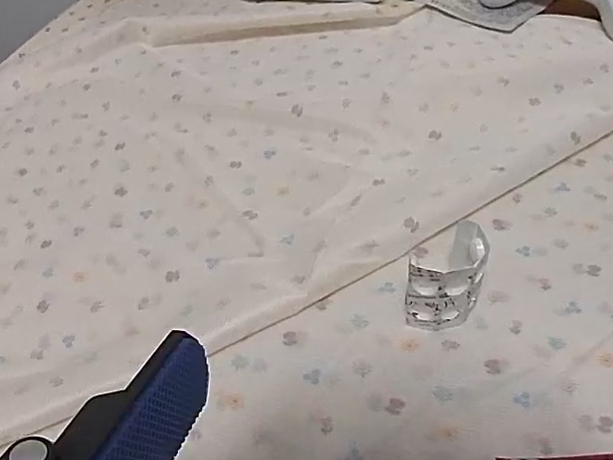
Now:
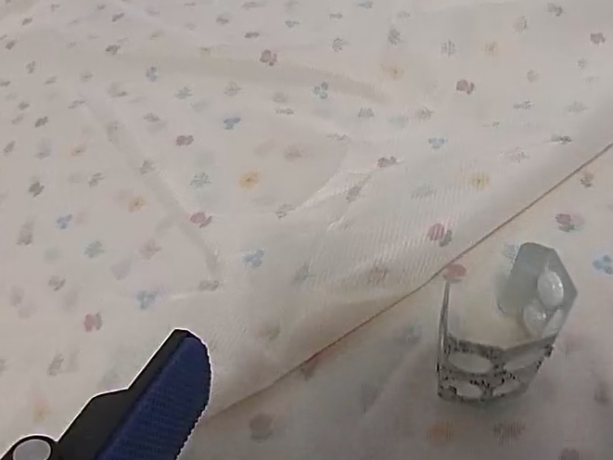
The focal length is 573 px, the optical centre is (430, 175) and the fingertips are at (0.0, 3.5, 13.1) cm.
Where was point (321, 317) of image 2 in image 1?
[334, 271]
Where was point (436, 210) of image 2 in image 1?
[408, 210]
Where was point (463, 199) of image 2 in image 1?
[427, 205]
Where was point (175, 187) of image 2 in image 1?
[230, 195]
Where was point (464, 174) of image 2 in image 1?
[428, 190]
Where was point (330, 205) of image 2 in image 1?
[338, 208]
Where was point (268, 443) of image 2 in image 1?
[294, 348]
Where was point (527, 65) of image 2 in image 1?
[480, 120]
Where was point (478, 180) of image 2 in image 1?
[437, 193]
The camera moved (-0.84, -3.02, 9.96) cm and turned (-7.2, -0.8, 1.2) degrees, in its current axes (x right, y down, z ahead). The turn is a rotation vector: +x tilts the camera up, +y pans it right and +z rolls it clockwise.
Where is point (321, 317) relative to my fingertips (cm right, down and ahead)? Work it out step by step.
Same point in image 1: (334, 271)
Lens distortion: small
With the camera's turn undone = (334, 271) rotated by (7.2, 0.8, -1.2) degrees = (345, 200)
Parallax in y = 200 - 317 = -117 px
Pixels from centre = 200 - 175 = 25 px
Depth = (focal length · move down - pixels from centre · move ahead) / parallax = (573 · (-3.02) - 25 · 9.96) / (-117) = (-1730.46 - 249) / (-117) = -1979.46 / (-117) = 16.9 cm
Right of the camera ≈ -3.3 cm
Down from the camera ≈ 4.4 cm
Offset = (right, down, depth) - fingertips = (-3.3, 4.4, 16.9) - (0.0, 3.5, 13.1) = (-3.3, 0.9, 3.8) cm
Between the fingers? no
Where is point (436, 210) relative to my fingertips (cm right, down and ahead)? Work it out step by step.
Same point in image 1: (408, 210)
Lens distortion: small
With the camera's turn undone = (408, 210) rotated by (7.2, 0.8, -1.2) degrees = (416, 138)
Parallax in y = 138 - 210 = -72 px
Pixels from centre = 138 - 175 = -37 px
Depth = (focal length · move down - pixels from centre · move ahead) / parallax = (573 · (-3.02) - (-37) · 9.96) / (-72) = (-1730.46 - (-368.52)) / (-72) = -1361.94 / (-72) = 18.9 cm
Right of the camera = (x - centre x) · depth / focal length = (436 - 430) · 18.9 / 573 = 0.2 cm
Down from the camera = (y - centre y) · depth / focal length = (210 - 175) · 18.9 / 573 = 1.2 cm
Offset = (right, down, depth) - fingertips = (0.2, 1.2, 18.9) - (0.0, 3.5, 13.1) = (0.2, -2.3, 5.8) cm
Between the fingers? no
